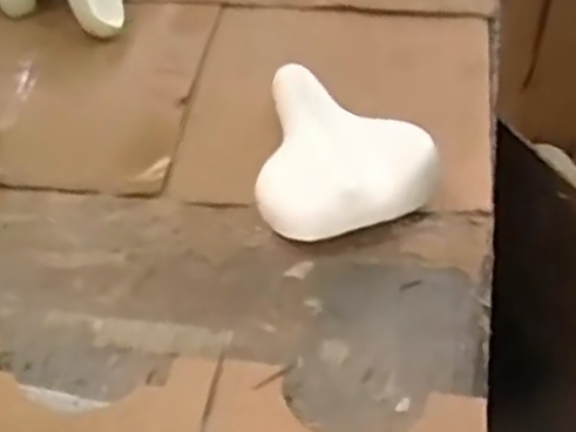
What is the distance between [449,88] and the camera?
1.071 meters

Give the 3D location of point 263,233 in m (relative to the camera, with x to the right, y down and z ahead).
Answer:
(-0.025, 0.018, 0.919)

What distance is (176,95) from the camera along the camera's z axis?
3.621 ft

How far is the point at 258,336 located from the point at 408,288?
152 millimetres

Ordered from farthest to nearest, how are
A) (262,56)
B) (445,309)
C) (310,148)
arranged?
(262,56)
(310,148)
(445,309)

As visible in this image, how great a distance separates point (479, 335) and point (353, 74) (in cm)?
37.2

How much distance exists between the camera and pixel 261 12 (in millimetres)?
1197

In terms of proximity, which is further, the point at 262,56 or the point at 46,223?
the point at 262,56

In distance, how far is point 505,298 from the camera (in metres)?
1.256

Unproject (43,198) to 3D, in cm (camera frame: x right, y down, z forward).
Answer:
(-26.2, -1.8, 99.0)

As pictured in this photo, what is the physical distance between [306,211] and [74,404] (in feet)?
0.957

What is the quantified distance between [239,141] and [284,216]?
0.153 m

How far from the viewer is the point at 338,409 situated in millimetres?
762

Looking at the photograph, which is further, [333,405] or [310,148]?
[310,148]

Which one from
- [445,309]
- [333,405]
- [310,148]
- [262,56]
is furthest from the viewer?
[262,56]

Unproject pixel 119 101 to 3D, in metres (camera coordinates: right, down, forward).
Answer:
(-0.206, -0.139, 1.123)

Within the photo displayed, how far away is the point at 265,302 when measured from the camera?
34.22 inches

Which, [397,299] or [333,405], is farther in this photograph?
[397,299]

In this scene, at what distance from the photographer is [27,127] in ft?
3.643

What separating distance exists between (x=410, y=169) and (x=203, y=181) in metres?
0.243

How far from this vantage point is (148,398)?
762mm

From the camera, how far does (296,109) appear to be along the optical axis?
1.025 metres

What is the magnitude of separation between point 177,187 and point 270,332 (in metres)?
0.246
